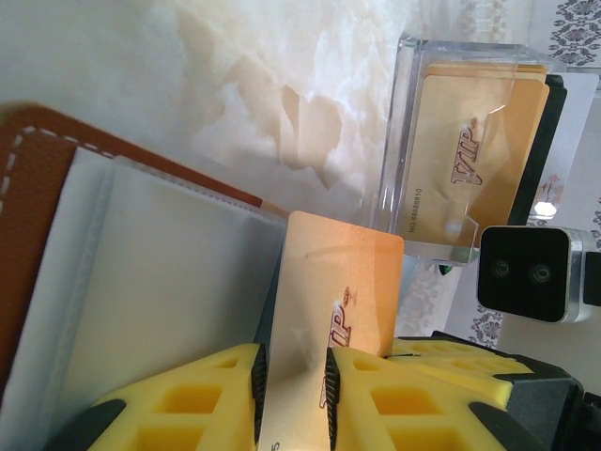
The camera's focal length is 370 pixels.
How far off is the spot at pixel (x=356, y=333) from whoever took this picture?
[a] 20.1 centimeters
[b] 11.0 centimeters
[c] 6.0 centimeters
[b] 11.0 centimeters
Is the spot at pixel (x=576, y=429) farther from the camera than the spot at pixel (x=552, y=241)?
[a] No
[b] Yes
[a] No
Distance of the spot at pixel (x=223, y=411) from the lens?
[a] 2.9 centimeters
[b] 6.1 centimeters
[b] 6.1 centimeters
how far between the spot at pixel (x=356, y=333) and the spot at pixel (x=247, y=123)
[a] 6.7 centimeters
[b] 11.5 centimeters
[c] 19.9 centimeters
[d] 3.9 centimeters
[a] 6.7 centimeters
Estimate, in the real 3D scene, the distance from the spot at pixel (x=223, y=411) to the spot at pixel (x=576, y=429).
[a] 14.5 centimeters
[b] 9.0 centimeters
[c] 23.5 centimeters
[d] 5.6 centimeters
[a] 14.5 centimeters
